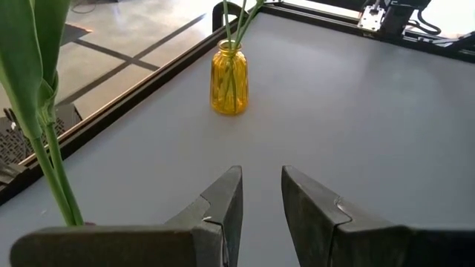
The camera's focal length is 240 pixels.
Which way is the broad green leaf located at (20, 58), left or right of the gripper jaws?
left
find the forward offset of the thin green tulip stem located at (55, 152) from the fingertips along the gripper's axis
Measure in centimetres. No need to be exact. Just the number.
2
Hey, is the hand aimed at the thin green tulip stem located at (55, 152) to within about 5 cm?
no
